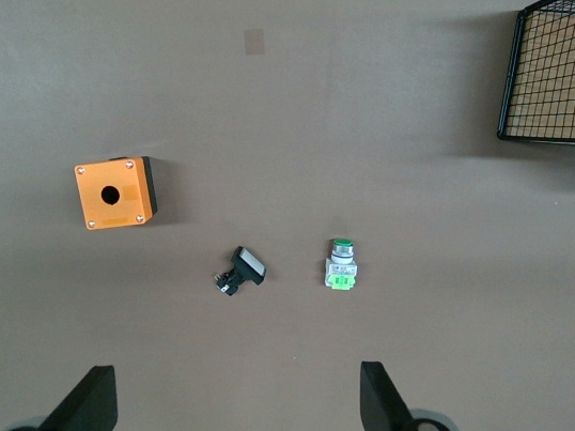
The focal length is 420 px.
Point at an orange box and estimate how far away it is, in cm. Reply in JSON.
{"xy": [115, 187], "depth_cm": 48.0}
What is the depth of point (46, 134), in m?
0.526
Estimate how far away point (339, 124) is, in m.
0.529
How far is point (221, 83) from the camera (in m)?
0.516
